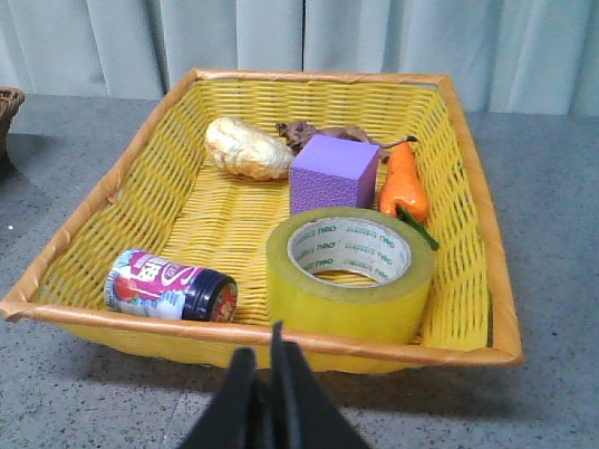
When the tape and the carrot are compared by distance to the fingertips, the closer is the tape.
In this image, the yellow basket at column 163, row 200 sits on the gripper's left.
The small can lies roughly 0.246 m from the fingertips.
Ignoring sideways offset, the purple block is ahead of the fingertips along the approach axis by 0.335 m.
Along the tool axis, the yellow basket sits beyond the tool tip by 0.376 m.
